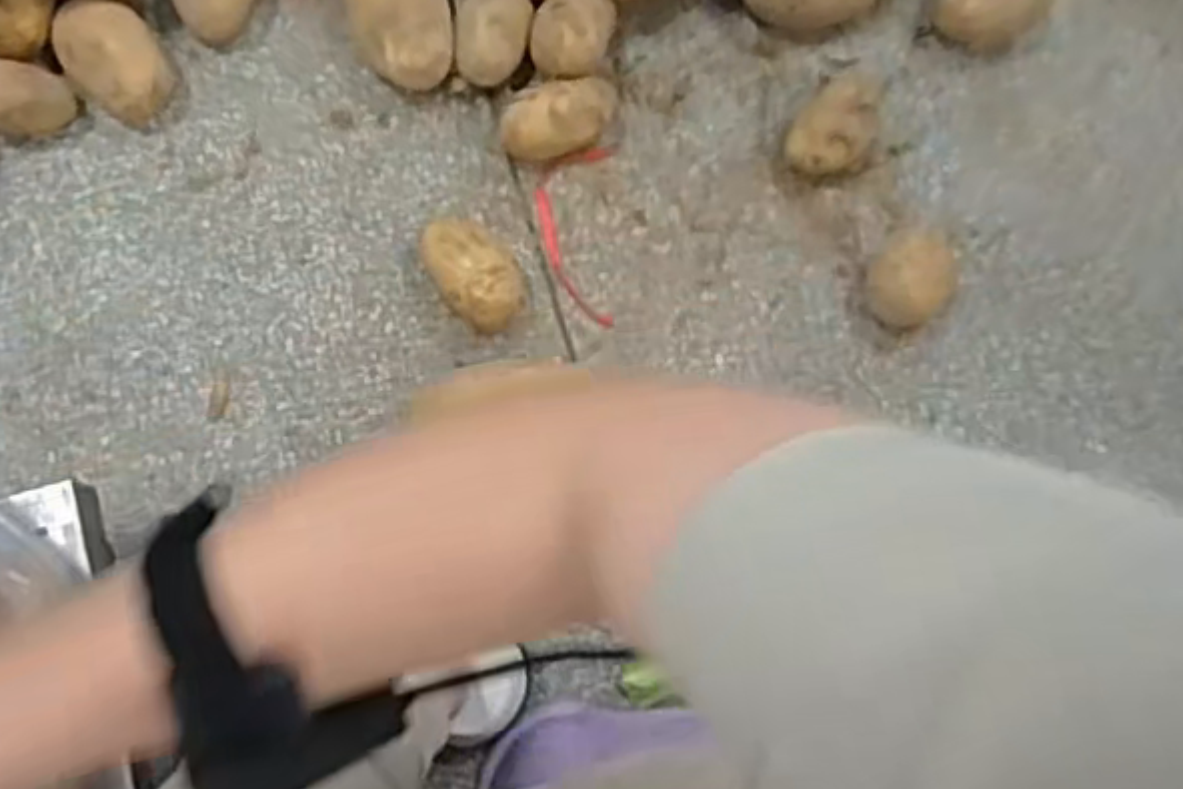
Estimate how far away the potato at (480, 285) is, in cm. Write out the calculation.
Edge pixels: (439, 218), (505, 334)
Actual span ≈ 9.1 cm
Span in pixels = sqrt((505 - 439)^2 + (334 - 218)^2) = 133 px
Focal length ≈ 1140 px
Depth = focal length * actual span / span in pixels = 1140 * 9.1 / 133 = 78.0 cm
